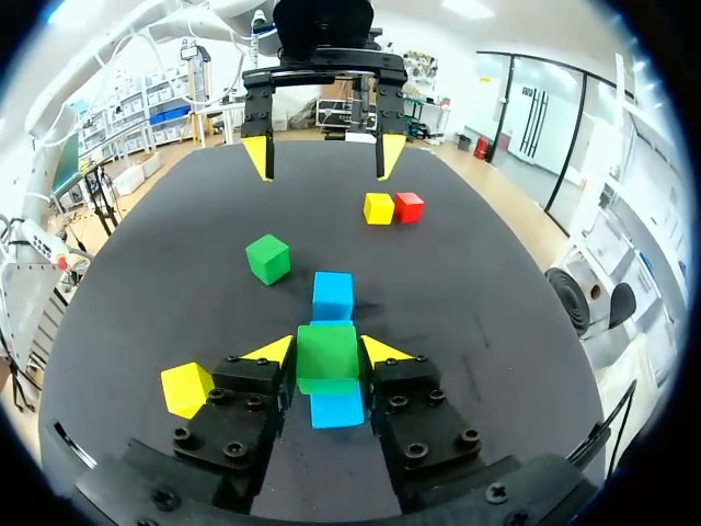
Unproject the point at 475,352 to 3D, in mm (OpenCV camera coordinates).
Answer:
(126, 88, 167)

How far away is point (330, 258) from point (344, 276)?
0.198 feet

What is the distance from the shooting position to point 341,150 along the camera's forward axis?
49.2 centimetres

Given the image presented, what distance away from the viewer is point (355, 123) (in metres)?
2.260

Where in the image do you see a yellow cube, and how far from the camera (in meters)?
(380,209), 0.279 meters

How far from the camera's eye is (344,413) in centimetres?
10.8

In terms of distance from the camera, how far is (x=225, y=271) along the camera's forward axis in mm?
217

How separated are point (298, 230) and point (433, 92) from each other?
4826 mm

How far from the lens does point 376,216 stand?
28.5 centimetres

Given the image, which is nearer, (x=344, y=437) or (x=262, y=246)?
(x=344, y=437)

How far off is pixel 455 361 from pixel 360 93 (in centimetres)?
252.9

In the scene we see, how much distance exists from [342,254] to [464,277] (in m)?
0.143

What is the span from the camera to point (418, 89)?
337.1 cm

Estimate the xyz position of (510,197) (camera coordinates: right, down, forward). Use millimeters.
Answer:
(2342, -761, 2364)

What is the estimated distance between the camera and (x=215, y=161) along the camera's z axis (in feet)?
1.413

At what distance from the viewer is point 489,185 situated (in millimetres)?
2510

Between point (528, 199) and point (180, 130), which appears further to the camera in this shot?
point (180, 130)

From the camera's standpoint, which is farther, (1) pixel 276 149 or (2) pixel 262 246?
(1) pixel 276 149

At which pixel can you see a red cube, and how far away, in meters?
[408, 207], 0.284 meters
